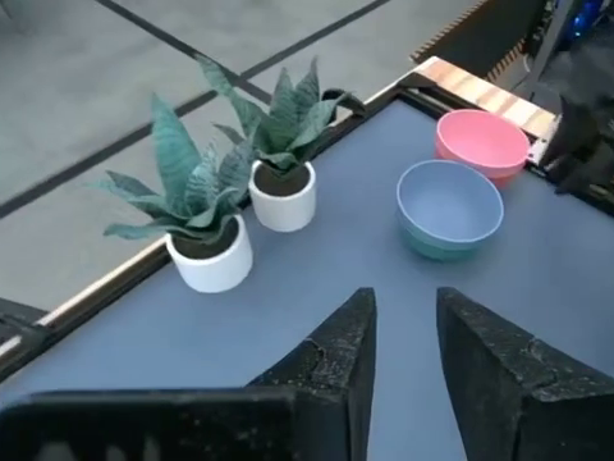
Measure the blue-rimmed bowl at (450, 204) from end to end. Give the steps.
Actual size: about 14.8 cm
Endpoints: (399, 210), (503, 210)
Apparent size = 503 - 399 = 104 px
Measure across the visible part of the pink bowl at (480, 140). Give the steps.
Actual size: about 15.4 cm
Endpoints: (437, 123), (525, 161)
Apparent size = sqrt((525 - 437)^2 + (161 - 123)^2) = 96 px
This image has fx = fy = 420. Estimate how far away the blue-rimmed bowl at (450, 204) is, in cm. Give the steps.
Depth = focal length * actual size / apparent size = 420 * 14.8 / 104 = 59.8 cm
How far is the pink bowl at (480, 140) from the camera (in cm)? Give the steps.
Depth = focal length * actual size / apparent size = 420 * 15.4 / 96 = 67.4 cm
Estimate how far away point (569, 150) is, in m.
0.441
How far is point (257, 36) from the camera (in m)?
2.708
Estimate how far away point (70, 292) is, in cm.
150.4
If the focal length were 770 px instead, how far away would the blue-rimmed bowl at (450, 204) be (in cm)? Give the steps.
Depth = focal length * actual size / apparent size = 770 * 14.8 / 104 = 109.6 cm
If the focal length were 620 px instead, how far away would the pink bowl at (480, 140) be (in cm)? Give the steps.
Depth = focal length * actual size / apparent size = 620 * 15.4 / 96 = 99.5 cm
